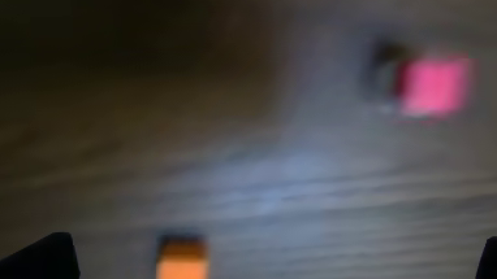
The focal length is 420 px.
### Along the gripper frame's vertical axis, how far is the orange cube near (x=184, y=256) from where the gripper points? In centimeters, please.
down 11.1 cm

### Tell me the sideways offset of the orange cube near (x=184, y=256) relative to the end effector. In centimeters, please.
left 5.7 cm

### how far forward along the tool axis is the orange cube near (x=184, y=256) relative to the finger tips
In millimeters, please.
103 mm

